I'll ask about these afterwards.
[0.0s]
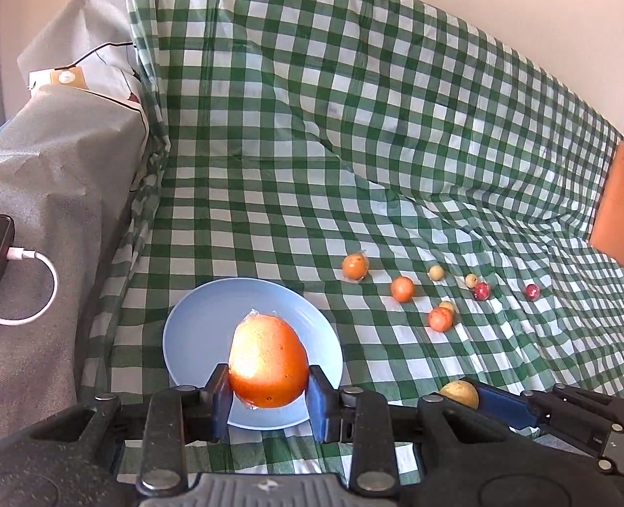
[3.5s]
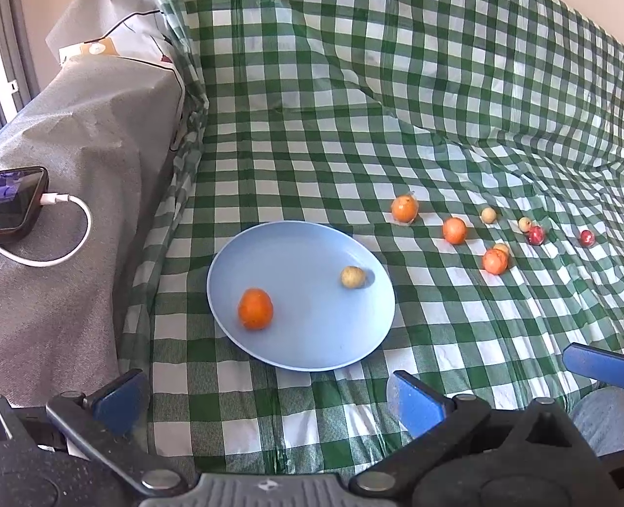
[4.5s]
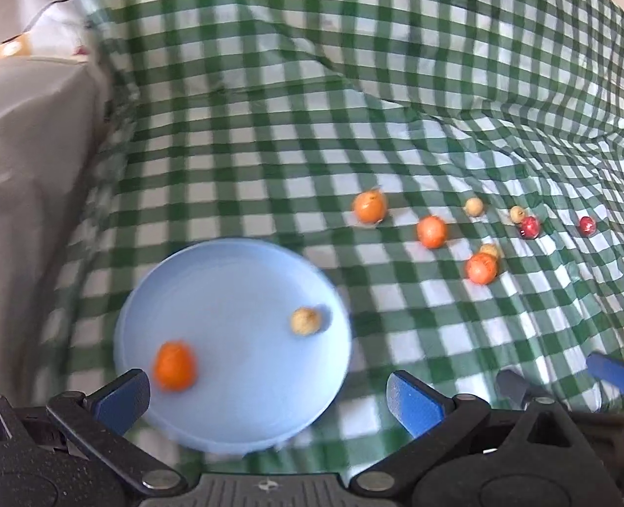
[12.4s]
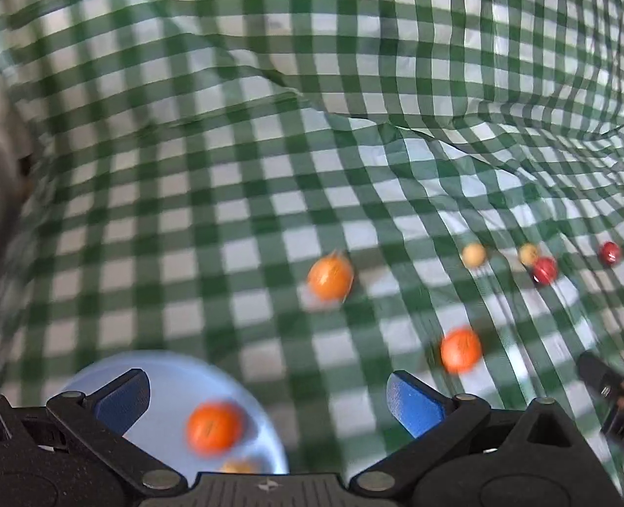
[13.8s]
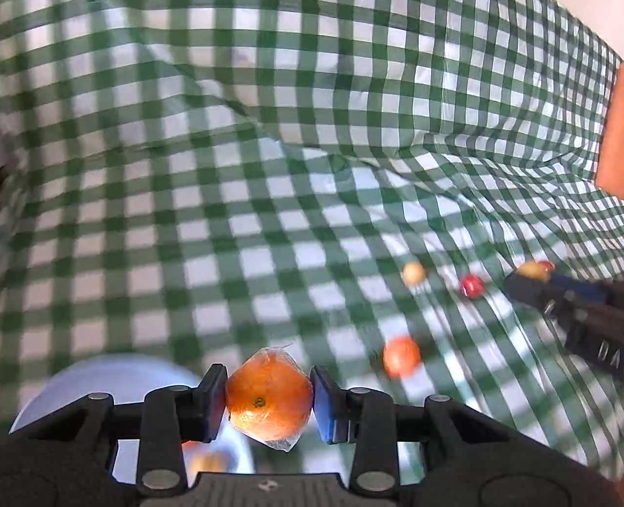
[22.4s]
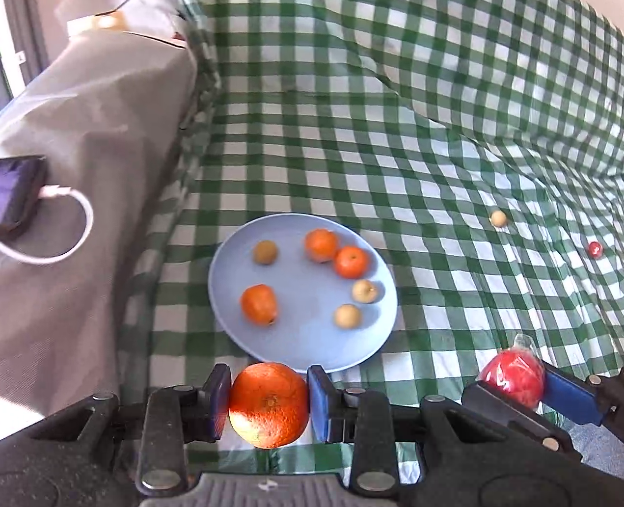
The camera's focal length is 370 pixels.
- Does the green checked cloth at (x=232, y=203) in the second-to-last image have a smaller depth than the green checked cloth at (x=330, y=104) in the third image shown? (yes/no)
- Yes
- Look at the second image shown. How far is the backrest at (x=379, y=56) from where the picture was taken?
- Roughly 62.2 centimeters
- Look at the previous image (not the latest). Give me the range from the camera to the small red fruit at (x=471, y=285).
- Roughly 42.0 centimeters
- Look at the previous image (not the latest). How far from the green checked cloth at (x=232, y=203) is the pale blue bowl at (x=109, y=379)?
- Roughly 25.8 centimeters
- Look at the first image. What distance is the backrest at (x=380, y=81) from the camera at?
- Roughly 66.6 centimeters
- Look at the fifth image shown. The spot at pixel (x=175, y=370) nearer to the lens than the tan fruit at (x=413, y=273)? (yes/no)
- Yes
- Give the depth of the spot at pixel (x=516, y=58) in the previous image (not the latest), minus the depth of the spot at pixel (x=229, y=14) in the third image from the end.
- 18.6 centimeters
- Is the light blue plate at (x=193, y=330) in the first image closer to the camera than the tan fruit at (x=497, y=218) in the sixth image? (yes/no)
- Yes
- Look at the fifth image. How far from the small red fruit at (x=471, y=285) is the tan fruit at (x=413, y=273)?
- Roughly 8.5 centimeters
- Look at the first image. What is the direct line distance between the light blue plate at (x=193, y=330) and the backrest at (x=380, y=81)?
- Roughly 58.6 centimeters
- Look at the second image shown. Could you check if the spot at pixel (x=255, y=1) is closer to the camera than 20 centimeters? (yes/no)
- No
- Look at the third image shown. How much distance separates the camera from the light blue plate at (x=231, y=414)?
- Roughly 26.0 centimeters
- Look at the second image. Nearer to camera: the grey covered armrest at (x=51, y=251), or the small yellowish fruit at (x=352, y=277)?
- The grey covered armrest
